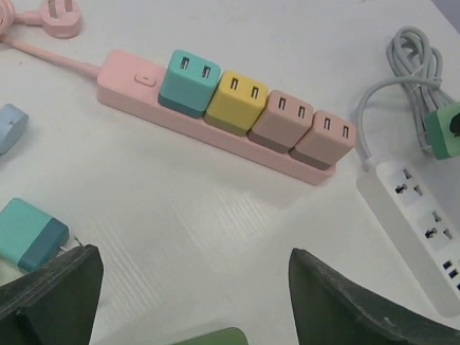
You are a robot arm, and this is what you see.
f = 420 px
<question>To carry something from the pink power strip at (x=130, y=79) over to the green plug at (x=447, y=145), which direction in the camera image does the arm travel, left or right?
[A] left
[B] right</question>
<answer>B</answer>
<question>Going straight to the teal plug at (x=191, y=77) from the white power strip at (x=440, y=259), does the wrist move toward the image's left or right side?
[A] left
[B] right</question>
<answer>A</answer>
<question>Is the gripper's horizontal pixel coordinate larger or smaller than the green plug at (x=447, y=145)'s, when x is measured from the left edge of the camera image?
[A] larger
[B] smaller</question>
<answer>B</answer>
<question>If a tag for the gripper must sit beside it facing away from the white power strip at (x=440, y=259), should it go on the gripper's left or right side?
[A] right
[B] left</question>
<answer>B</answer>
